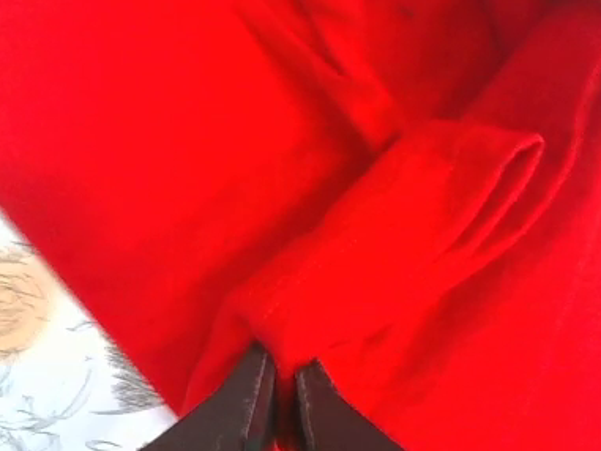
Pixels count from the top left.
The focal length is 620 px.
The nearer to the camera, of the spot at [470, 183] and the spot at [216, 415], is the spot at [216, 415].
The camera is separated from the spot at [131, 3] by 16.5 cm.
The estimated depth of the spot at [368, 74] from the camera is 18.3 cm.
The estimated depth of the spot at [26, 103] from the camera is 15.9 cm.
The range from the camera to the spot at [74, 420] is 17.3 cm.
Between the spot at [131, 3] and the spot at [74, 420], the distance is 11.6 cm.
